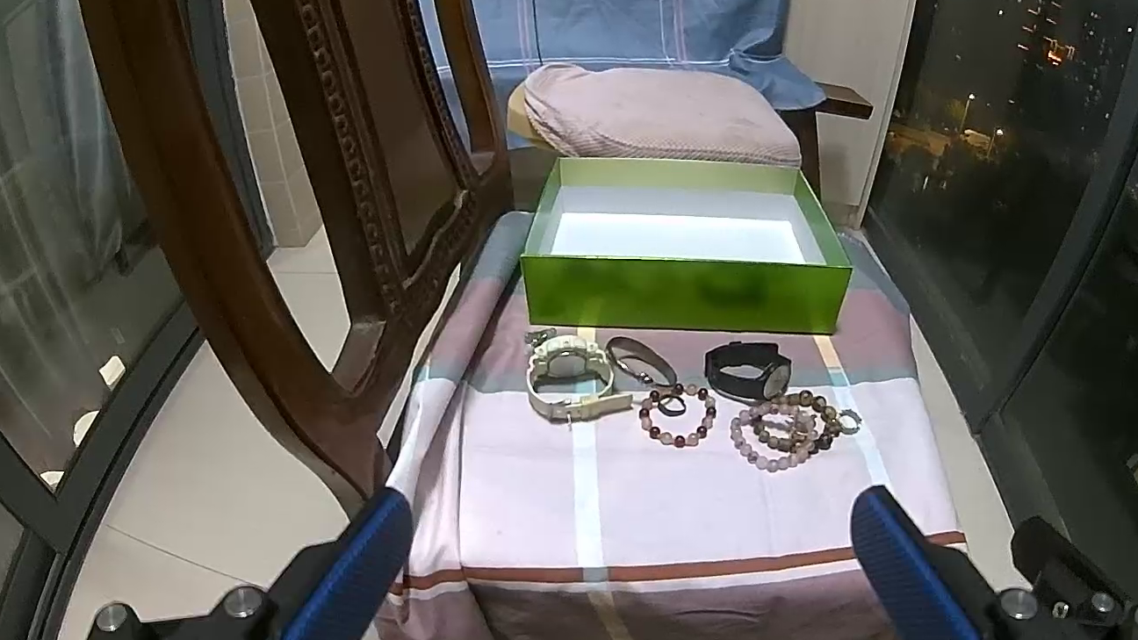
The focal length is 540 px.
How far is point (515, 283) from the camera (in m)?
0.513
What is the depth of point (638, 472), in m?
0.357
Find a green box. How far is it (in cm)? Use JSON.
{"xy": [723, 244], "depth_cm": 57.7}
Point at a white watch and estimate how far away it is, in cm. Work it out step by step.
Position in the image: (563, 359)
Endpoints: (565, 336), (586, 419)
Span in the image = √((586 - 565)² + (419 - 336)²) = 86 px
Physical span ≈ 6.3 cm
Depth = focal length · physical span / span in the image = 540 · 6.3 / 86 = 39.6 cm
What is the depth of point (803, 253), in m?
0.553
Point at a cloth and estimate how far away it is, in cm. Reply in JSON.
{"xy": [611, 113], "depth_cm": 67.0}
